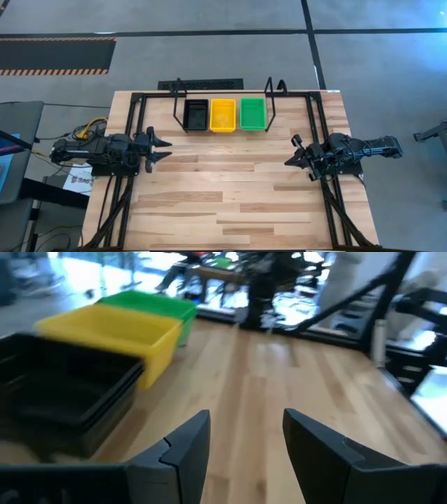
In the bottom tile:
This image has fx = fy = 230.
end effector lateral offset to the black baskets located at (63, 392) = 8.5 inches to the left
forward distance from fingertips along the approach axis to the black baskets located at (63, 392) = 6.4 inches
